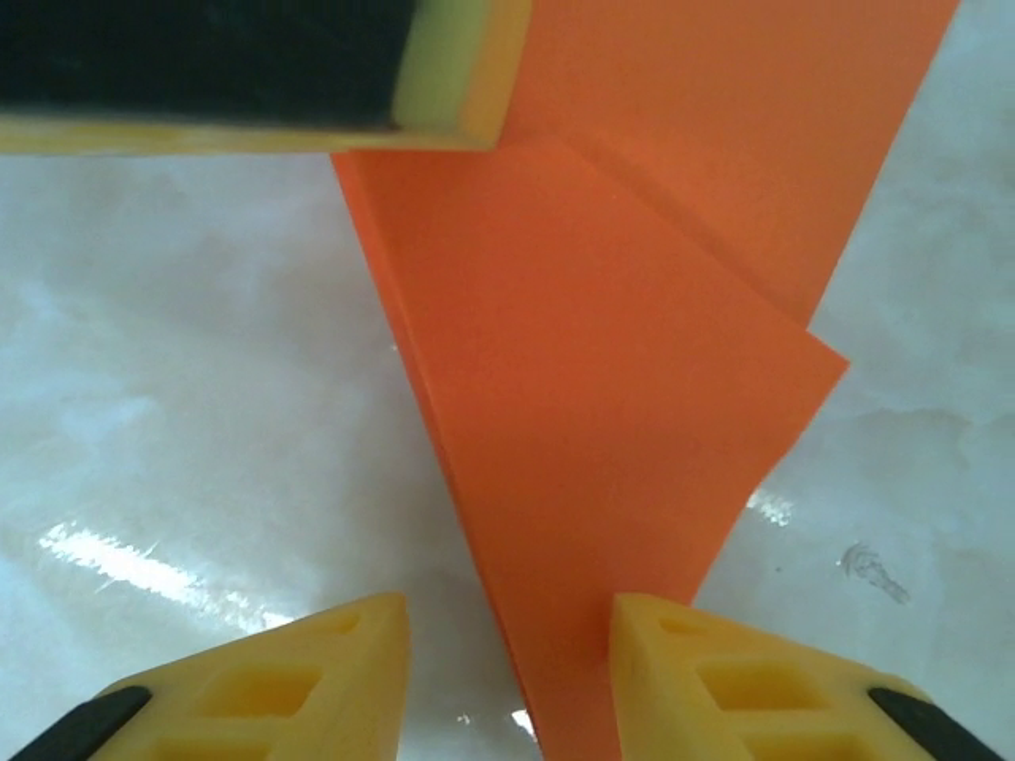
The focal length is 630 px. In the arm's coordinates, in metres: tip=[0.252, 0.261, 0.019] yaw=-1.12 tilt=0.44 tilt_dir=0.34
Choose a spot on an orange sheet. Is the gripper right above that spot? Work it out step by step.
Orange sheet: pixel (611, 389)
Spot straight below the gripper: (509, 602)
Offset right in the image ~ 0.017 m
Offset up in the image ~ 0.035 m
Image right, in the arm's axes = (cos(yaw), sin(yaw)) = (cos(-1.12), sin(-1.12)) = (0.436, -0.900)
Image up, in the arm's axes = (-sin(yaw), cos(yaw)) = (0.900, 0.436)
Move = offset right * image right + offset up * image up = 0.017 * (0.436, -0.900) + 0.035 * (0.900, 0.436) = (0.039, 0.000) m
Goal = tip + move = (0.252, 0.261) + (0.039, 0.000) = (0.291, 0.261) m
Length of the move = sqrt(0.039**2 + 0.000**2) = 0.039 m
Lined up (within 0.02 m)? 0.039 >= 0.02, so no
